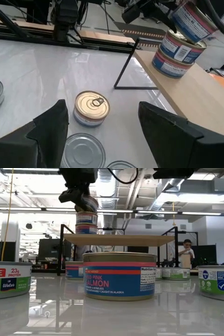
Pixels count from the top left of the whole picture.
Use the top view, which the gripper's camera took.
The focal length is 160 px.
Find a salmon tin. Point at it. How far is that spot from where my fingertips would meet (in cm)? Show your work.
Where the fingertips would meet: pixel (106, 106), depth ≈ 10.9 cm
Salmon tin: pixel (192, 18), depth ≈ 28.6 cm
Ahead = object depth - fingertip depth = 28.6 - 10.9 = 17.7 cm
Right of the fingertips ≈ 17.3 cm
Down from the fingertips ≈ -12.8 cm
Distance = sqrt(ahead^2 + right^2 + down^2) = sqrt(17.7^2 + 17.3^2 + (-12.8)^2) = 27.9 cm
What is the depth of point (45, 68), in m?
0.51
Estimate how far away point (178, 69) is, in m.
0.35
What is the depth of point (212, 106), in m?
0.32
